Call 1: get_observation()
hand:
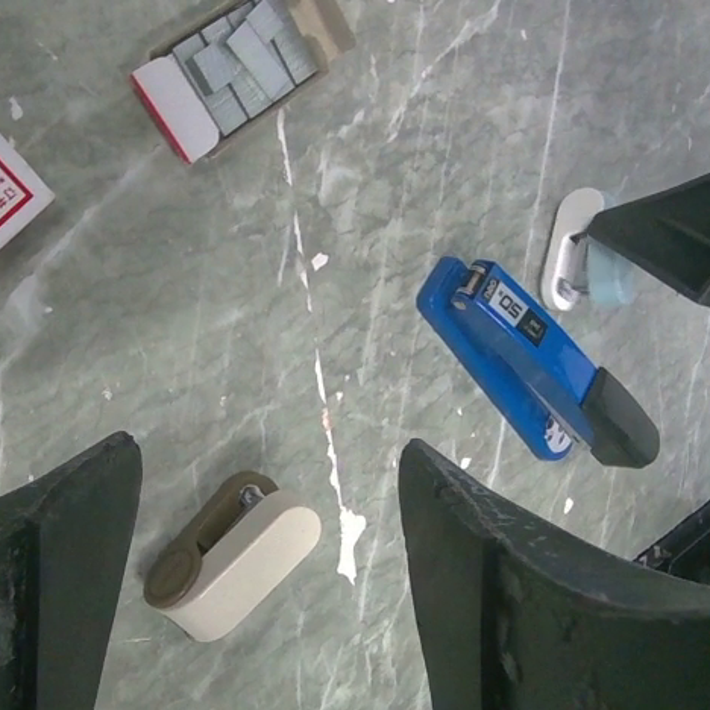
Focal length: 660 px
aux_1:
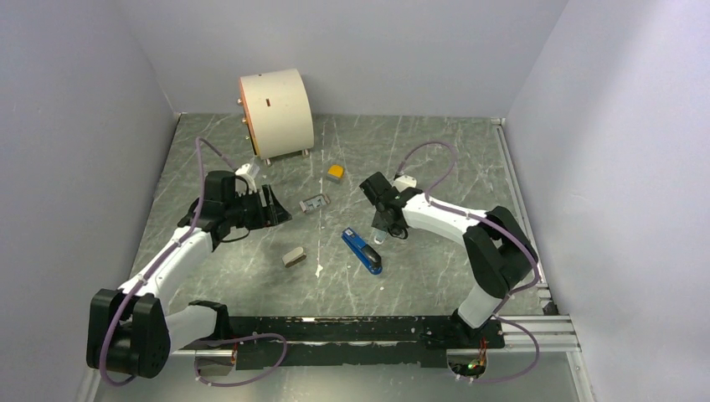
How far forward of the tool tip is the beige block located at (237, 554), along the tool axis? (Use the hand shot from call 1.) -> Looks like 1.4 centimeters.
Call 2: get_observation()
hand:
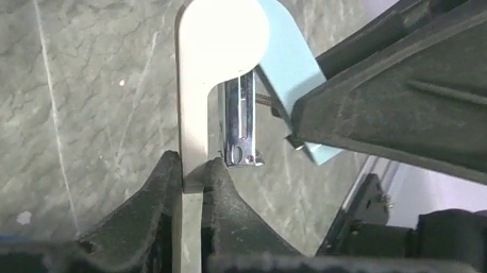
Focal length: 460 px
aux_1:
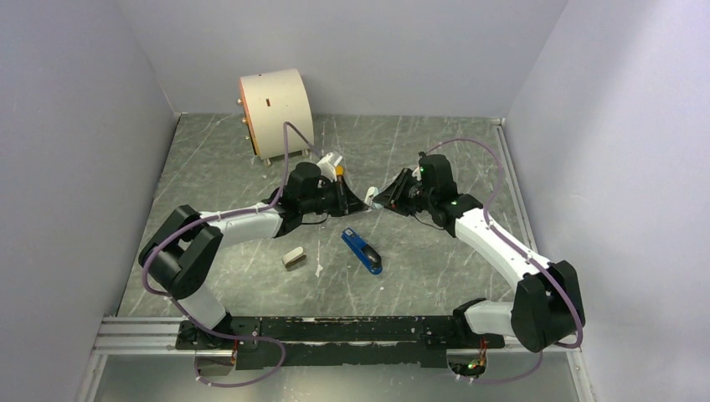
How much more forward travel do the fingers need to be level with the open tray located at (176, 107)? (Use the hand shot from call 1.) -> 12.5 centimeters in the pointing direction.
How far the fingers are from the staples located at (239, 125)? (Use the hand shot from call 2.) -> 2.0 centimeters away.
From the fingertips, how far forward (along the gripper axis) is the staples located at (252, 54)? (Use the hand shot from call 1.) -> 16.0 centimeters more.
